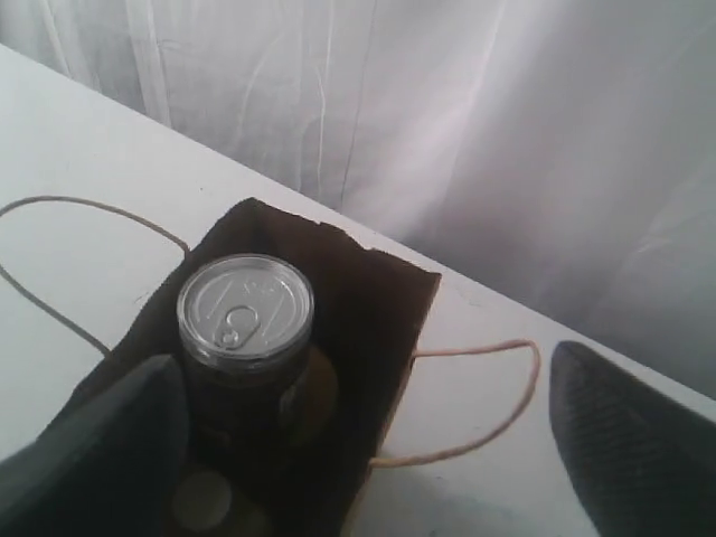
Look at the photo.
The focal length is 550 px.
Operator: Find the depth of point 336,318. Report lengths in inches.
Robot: 16.7
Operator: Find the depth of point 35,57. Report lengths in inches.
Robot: 43.9
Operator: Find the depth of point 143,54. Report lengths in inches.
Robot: 37.2
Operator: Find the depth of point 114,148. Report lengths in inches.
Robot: 32.0
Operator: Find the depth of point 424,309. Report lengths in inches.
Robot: 14.3
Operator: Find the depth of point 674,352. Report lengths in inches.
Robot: 28.8
